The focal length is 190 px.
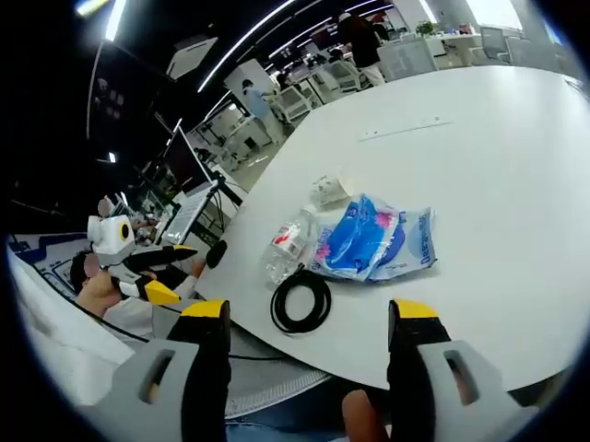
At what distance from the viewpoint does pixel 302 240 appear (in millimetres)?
378

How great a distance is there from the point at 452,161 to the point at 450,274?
0.785 feet

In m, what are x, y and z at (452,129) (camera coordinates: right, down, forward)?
(0.369, -0.215, 0.347)

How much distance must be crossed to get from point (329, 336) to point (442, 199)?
287mm

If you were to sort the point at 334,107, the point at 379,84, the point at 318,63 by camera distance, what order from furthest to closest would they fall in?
1. the point at 318,63
2. the point at 379,84
3. the point at 334,107

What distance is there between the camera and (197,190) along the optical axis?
0.699 m

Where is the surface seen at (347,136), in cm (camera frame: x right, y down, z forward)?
(14.4, -26.7, 61.4)

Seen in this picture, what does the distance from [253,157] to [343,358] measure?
4.443m

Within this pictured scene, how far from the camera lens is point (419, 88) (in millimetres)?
575

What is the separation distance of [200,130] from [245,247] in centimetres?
553.5

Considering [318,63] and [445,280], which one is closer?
[445,280]

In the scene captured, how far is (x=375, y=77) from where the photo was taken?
179.2cm

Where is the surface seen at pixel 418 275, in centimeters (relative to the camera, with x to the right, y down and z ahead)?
(15.7, 8.4, 22.8)

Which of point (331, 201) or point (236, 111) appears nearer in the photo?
point (331, 201)

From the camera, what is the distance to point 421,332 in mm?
64

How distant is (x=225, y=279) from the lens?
484 mm

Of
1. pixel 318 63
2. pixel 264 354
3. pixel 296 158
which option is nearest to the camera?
pixel 264 354

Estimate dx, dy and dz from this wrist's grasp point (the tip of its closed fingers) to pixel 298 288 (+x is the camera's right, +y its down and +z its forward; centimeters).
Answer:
(-2.3, 7.7, 20.5)

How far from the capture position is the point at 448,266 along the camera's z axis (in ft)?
0.676

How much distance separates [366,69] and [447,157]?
2201 millimetres

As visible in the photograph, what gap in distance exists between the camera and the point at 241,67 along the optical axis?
4207mm

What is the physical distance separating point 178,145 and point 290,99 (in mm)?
2669

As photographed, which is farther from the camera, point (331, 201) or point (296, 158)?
point (296, 158)

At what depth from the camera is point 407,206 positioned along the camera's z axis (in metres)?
0.310

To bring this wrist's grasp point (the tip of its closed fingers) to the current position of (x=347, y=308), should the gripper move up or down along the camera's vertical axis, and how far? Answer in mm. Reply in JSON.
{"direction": "down", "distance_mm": 83}

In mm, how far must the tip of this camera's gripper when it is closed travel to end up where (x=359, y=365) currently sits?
165

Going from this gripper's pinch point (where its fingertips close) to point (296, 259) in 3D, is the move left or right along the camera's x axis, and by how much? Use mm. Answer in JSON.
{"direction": "left", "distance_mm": 28}
